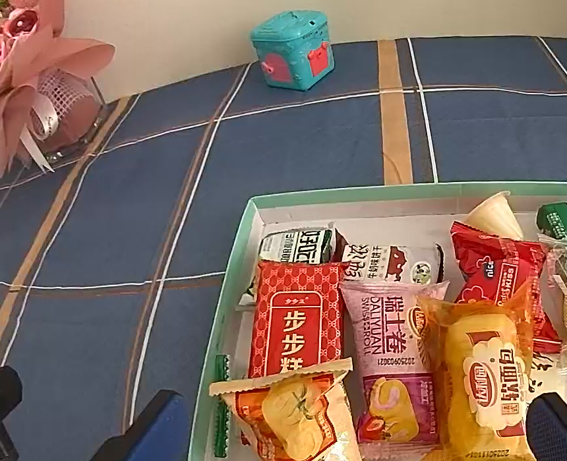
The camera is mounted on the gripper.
Q: Out of the surface at (62, 214) and the surface at (142, 268), which one is the farther away?
(a) the surface at (142, 268)
(b) the surface at (62, 214)
A: b
Q: In this photo, does the surface at (111, 173) lie less than 0.8 m from the point the shot was taken from?
(a) Yes
(b) No
A: a
Q: Checking: how far is the surface at (163, 438) from my camera right now?
(a) 0.058 m
(b) 0.088 m
A: b
